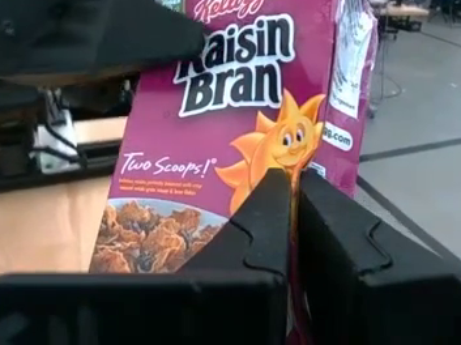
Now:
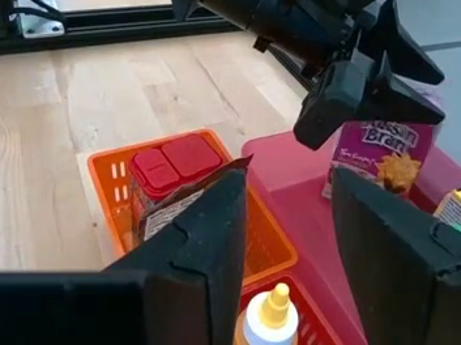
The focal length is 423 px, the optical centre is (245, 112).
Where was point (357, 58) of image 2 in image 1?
hidden
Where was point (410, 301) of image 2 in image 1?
on the gripper
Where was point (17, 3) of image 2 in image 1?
[38, 139]
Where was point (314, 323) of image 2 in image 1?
out of view
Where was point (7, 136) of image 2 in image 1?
hidden
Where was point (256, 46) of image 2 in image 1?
hidden
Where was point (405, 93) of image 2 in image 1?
hidden
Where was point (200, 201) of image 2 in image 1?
on the gripper
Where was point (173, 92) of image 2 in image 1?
hidden
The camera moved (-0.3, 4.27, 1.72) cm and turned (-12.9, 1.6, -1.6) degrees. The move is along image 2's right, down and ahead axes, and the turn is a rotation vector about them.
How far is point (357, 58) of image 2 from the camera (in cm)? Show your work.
Same point in image 1: hidden, so can't triangulate
Depth by eye ~ 28.6 cm
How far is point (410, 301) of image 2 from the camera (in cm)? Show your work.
Same point in image 1: it moves with the camera, so can't triangulate
Depth by eye ~ 6.5 cm
